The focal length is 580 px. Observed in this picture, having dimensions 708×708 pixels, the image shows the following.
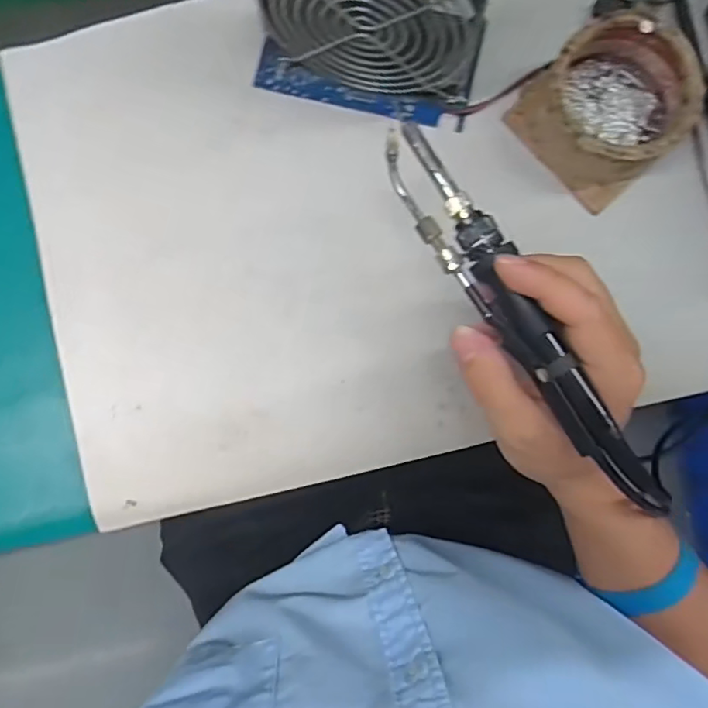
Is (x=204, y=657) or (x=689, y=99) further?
(x=204, y=657)

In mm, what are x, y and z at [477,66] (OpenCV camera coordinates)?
(77, -180, 366)

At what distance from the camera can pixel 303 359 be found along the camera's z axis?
0.361m

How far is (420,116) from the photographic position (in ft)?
1.214

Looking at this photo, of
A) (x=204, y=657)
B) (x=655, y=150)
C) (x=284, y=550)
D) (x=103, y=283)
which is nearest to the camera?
(x=655, y=150)

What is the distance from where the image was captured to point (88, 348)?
0.355m

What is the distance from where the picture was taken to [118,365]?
0.358 metres

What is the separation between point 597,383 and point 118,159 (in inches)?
12.18

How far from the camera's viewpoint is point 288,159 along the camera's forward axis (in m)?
0.368

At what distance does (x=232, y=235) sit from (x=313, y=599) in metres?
0.254

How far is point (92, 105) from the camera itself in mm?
367

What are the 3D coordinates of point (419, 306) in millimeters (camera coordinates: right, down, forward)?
(40, -29, 356)

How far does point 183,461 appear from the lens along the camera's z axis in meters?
0.359

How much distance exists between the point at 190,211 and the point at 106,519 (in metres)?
0.196

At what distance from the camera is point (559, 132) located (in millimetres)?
330

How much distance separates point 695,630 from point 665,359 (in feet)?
0.570

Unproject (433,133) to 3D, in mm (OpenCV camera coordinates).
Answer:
(51, -141, 372)

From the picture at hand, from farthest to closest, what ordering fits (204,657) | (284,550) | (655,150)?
(284,550), (204,657), (655,150)

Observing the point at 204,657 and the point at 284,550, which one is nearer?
the point at 204,657

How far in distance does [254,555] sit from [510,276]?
1.268ft

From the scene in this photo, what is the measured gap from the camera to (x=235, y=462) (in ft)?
1.175

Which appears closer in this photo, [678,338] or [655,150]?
[655,150]

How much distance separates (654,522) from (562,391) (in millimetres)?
114
